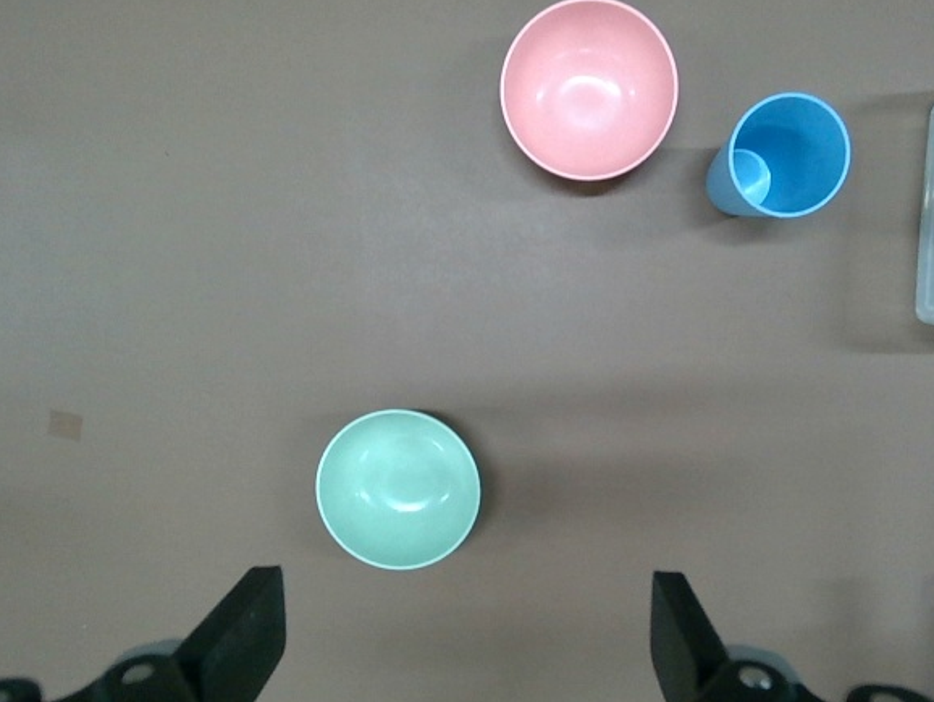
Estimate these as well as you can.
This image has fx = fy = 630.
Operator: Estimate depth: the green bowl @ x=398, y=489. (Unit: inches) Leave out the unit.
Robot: 22.0
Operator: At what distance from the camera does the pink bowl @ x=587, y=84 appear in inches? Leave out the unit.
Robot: 20.4
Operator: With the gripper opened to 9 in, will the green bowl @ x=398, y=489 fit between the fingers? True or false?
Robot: true
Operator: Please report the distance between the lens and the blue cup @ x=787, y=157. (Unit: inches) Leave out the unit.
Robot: 19.6
